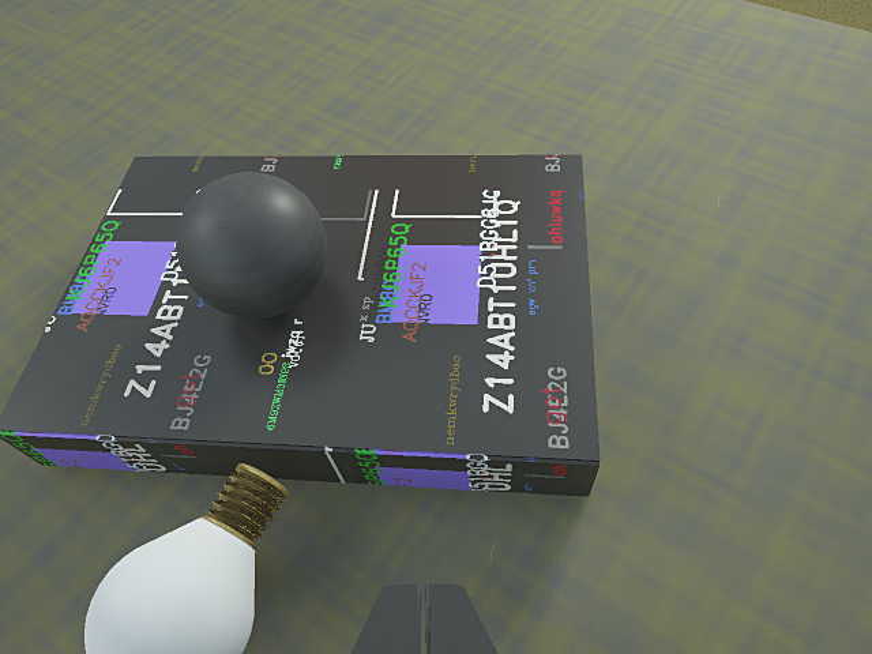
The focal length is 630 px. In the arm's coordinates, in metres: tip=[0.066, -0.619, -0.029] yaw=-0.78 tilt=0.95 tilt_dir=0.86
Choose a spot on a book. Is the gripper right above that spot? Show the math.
Book: pixel (361, 367)
Where the gripper would land if it went straight down: (433, 615)
Error right in the picture ≈ -0.018 m
Error up in the picture ≈ 0.064 m
Picture right, in the arm's axes = (cos(yaw), sin(yaw)) = (cos(-0.78), sin(-0.78)) = (0.711, -0.703)
Picture up, in the arm's axes = (-sin(yaw), cos(yaw)) = (0.703, 0.711)
Move = error right × picture right + error up × picture up = -0.018 × (0.711, -0.703) + 0.064 × (0.703, 0.711) = (0.032, 0.058) m
Goal = tip + move = (0.066, -0.619) + (0.032, 0.058) = (0.098, -0.561) m
Length of the move = √(0.032² + 0.058²) = 0.066 m
Lined up (within 0.02 m)? 0.066 ≥ 0.02, so no
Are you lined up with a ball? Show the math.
Ball: pixel (251, 245)
Where the gripper would land if it went straight down: (433, 615)
Error right in the picture ≈ -0.041 m
Error up in the picture ≈ 0.082 m
Picture right, in the arm's axes = (cos(yaw), sin(yaw)) = (cos(-0.78), sin(-0.78)) = (0.711, -0.703)
Picture up, in the arm's axes = (-sin(yaw), cos(yaw)) = (0.703, 0.711)
Move = error right × picture right + error up × picture up = -0.041 × (0.711, -0.703) + 0.082 × (0.703, 0.711) = (0.028, 0.087) m
Goal = tip + move = (0.066, -0.619) + (0.028, 0.087) = (0.094, -0.532) m
Length of the move = √(0.028² + 0.087²) = 0.091 m
Lined up (within 0.02 m)? 0.091 ≥ 0.02, so no
